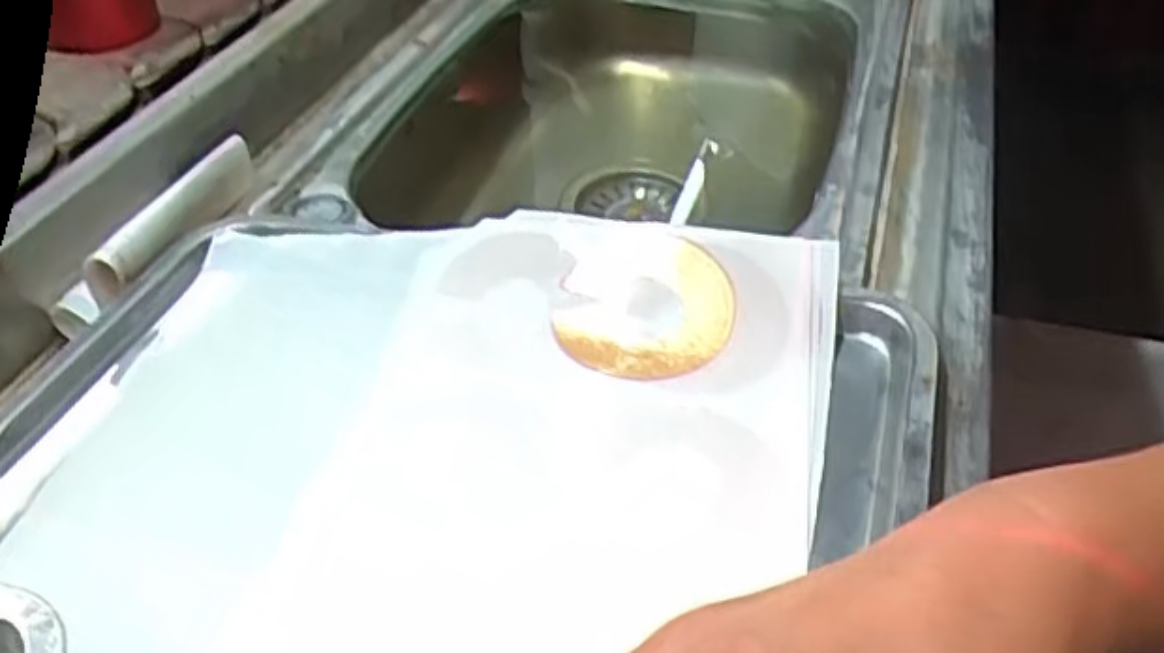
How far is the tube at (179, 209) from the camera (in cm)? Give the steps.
Opposite edges: (89, 290), (250, 155)
Physical size ≈ 11.4 cm
Size in the image = √((250 - 89)² + (290 - 155)²) = 210 px
Focal length ≈ 1060 px
Depth = focal length · physical size / size in the image = 1060 · 11.4 / 210 = 57.5 cm
